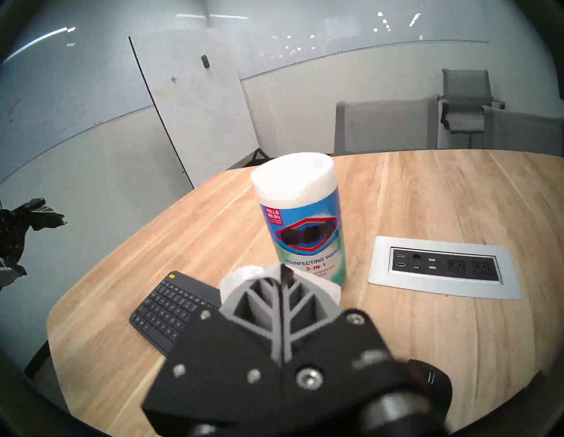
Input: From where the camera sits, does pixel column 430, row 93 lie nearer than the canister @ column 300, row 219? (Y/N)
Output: N
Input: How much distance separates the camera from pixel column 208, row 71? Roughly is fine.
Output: approx. 2.0 m
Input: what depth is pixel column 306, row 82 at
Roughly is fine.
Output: approx. 2.3 m
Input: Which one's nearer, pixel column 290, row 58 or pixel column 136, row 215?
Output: pixel column 136, row 215
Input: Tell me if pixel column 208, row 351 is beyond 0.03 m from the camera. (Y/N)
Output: Y
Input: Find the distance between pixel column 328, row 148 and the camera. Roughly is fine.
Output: approx. 2.6 m
